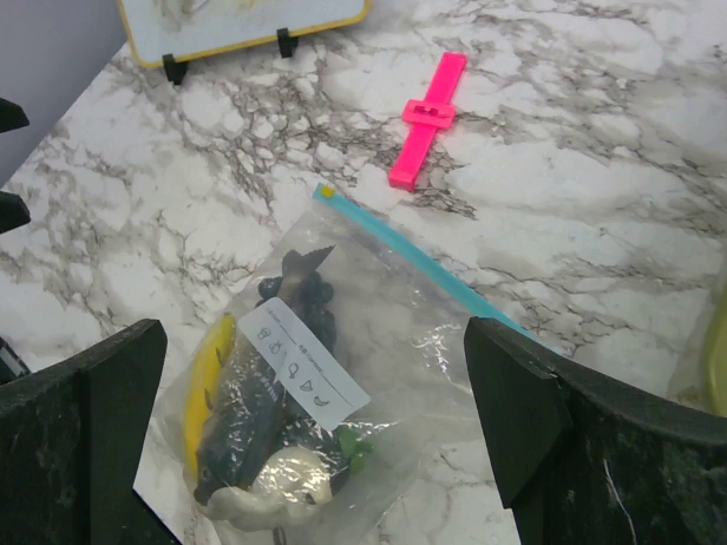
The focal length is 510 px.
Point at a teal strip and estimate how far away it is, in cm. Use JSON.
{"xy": [358, 217], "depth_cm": 48.7}
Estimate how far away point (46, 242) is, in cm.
60.0
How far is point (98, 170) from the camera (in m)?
0.619
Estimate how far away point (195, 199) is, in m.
0.559
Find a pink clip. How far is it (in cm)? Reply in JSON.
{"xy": [430, 113], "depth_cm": 49.5}
